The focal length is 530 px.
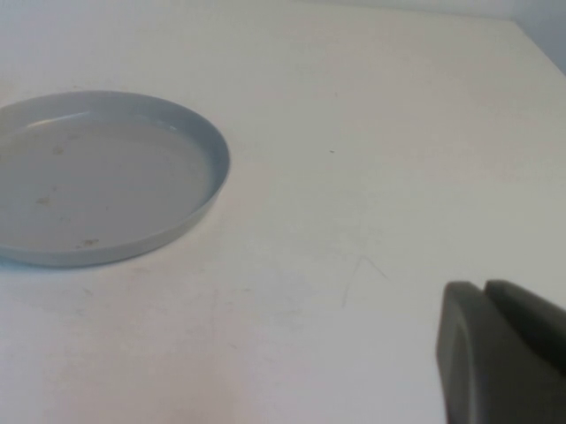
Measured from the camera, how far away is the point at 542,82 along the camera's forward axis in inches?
22.88

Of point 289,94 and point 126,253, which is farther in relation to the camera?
point 289,94

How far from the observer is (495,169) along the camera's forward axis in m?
0.433

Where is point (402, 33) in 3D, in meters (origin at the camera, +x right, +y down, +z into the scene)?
(0.149, -0.233, 0.660)

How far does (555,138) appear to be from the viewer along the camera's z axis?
0.485 metres

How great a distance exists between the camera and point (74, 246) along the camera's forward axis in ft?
1.033

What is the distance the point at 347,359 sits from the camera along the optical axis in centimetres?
27.4

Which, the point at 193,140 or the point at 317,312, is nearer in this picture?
the point at 317,312

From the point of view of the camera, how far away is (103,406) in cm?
24.3

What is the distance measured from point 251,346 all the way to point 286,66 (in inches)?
13.95

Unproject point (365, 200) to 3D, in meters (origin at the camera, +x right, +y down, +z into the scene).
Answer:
(0.060, -0.017, 0.383)

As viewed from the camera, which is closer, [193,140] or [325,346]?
[325,346]

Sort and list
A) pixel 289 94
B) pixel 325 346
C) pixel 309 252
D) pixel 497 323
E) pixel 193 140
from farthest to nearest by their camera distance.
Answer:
pixel 289 94 > pixel 193 140 > pixel 309 252 > pixel 325 346 > pixel 497 323

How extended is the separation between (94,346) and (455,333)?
0.207 metres

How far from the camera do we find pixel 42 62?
1.652 feet

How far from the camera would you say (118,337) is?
27.2 cm

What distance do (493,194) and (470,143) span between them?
0.245 ft

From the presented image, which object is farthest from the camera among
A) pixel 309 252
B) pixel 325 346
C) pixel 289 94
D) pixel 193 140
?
pixel 289 94

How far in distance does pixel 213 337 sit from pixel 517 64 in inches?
20.26

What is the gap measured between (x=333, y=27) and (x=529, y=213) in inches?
14.38

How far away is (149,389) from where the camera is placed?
0.252 meters

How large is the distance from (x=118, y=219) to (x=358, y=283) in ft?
0.505

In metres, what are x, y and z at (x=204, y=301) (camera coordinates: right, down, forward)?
(-0.042, 0.043, 0.296)
